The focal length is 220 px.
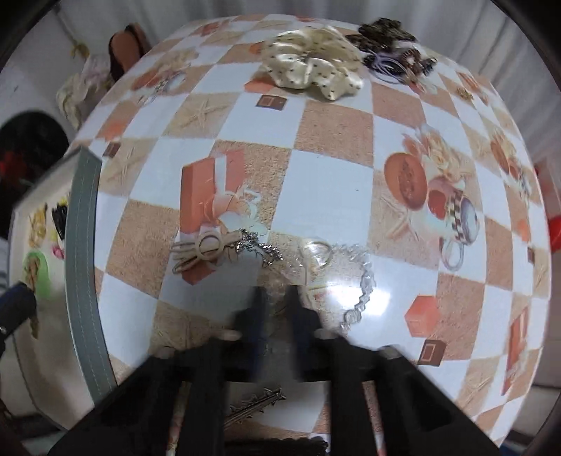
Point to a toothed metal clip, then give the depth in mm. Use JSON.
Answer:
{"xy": [255, 403], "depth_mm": 113}

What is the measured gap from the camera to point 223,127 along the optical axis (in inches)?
6.56

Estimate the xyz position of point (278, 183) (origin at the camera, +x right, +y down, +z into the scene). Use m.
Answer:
(0.002, -0.040, 0.149)

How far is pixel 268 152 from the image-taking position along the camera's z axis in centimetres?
15.7

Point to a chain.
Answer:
[249,241]

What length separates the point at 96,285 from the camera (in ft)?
0.453

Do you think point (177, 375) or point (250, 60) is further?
point (250, 60)

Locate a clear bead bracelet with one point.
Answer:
[367, 282]

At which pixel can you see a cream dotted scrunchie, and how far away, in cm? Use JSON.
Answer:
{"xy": [311, 63], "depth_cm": 14.3}

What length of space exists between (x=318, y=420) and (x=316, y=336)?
3.51 inches

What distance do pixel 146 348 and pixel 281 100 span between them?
0.782ft

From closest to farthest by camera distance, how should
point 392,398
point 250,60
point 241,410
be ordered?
point 392,398 < point 241,410 < point 250,60

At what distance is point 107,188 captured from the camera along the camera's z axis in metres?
0.161

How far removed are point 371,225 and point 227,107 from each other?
0.164 meters

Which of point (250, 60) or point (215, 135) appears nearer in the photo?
point (215, 135)

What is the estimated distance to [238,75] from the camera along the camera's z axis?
0.616ft

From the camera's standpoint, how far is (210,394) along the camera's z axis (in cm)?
5.0

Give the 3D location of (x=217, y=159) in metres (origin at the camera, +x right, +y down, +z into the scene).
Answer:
(-0.046, -0.063, 0.158)

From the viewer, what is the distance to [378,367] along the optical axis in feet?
0.207

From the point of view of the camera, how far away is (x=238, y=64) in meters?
0.196

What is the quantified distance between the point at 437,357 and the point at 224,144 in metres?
0.240
